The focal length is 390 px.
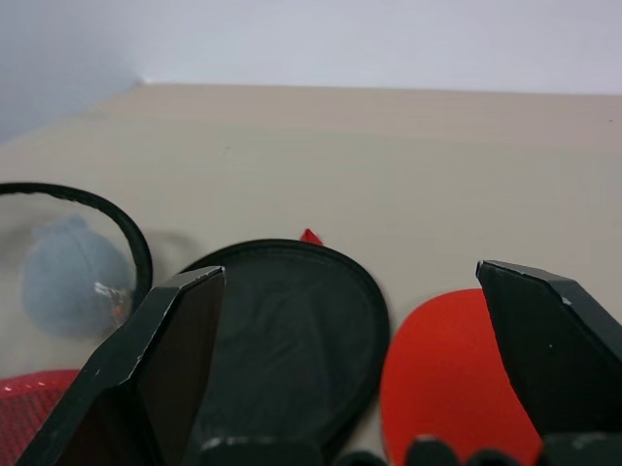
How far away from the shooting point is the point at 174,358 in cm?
6.8

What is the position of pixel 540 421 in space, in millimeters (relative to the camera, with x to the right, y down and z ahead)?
(47, 38, 75)

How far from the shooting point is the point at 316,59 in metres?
0.659

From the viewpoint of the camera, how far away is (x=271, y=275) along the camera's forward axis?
11.28 inches

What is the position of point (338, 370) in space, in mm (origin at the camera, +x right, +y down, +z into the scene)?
(19, 79, 219)

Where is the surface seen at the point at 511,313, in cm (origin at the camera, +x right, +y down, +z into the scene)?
(4.7, 1.8, 8.6)

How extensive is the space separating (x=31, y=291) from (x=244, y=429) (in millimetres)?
154

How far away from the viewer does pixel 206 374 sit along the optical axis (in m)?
0.085

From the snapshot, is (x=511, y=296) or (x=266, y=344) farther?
(x=266, y=344)

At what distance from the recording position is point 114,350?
61 millimetres

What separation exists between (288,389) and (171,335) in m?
0.164

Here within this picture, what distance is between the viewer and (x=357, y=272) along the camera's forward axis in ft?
0.911

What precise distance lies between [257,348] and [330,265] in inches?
3.29

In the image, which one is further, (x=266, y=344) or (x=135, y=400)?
(x=266, y=344)

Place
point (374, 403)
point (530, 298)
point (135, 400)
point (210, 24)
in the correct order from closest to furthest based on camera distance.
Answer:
point (135, 400) < point (530, 298) < point (374, 403) < point (210, 24)

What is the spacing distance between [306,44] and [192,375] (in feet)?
2.205

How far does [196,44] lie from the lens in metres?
0.740

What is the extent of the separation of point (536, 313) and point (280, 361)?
175 mm

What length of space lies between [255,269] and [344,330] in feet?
0.289

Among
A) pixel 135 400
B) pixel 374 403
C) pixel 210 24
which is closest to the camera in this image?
pixel 135 400

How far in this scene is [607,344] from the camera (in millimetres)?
61

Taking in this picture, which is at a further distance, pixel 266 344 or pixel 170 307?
pixel 266 344

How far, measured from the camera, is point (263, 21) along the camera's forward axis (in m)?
0.655
